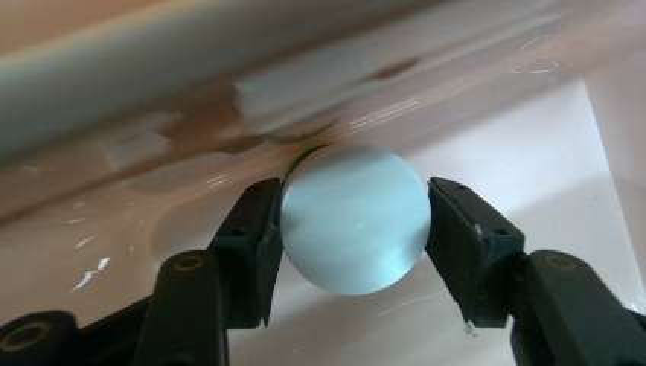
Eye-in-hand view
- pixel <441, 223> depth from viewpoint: 9 cm
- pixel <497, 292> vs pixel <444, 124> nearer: pixel <497, 292>
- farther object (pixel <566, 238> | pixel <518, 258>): pixel <566, 238>
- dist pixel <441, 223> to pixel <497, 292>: 2 cm
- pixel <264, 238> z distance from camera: 8 cm
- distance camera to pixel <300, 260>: 9 cm
